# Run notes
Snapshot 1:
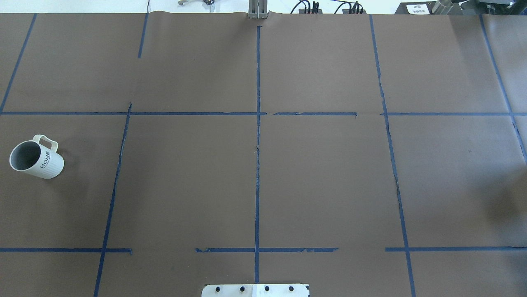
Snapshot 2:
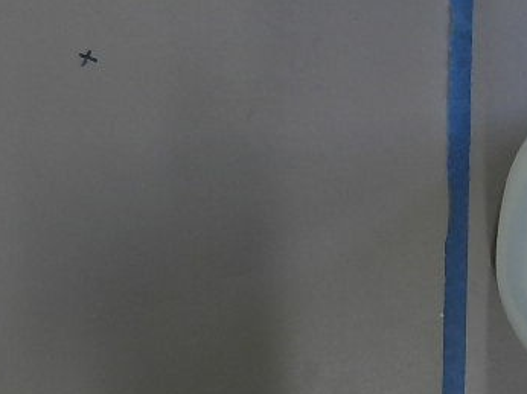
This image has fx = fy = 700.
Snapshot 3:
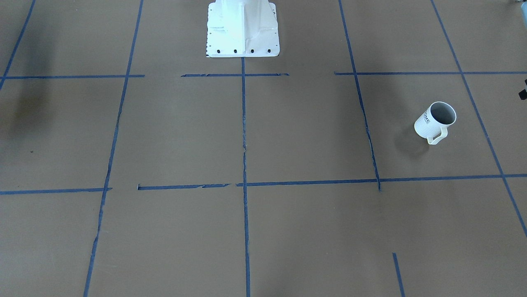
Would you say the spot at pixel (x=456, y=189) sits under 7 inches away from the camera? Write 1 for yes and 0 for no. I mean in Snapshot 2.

0

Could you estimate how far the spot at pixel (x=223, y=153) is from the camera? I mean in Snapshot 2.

12.8 inches

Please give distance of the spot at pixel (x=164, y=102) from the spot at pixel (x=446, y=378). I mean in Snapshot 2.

7.2 inches

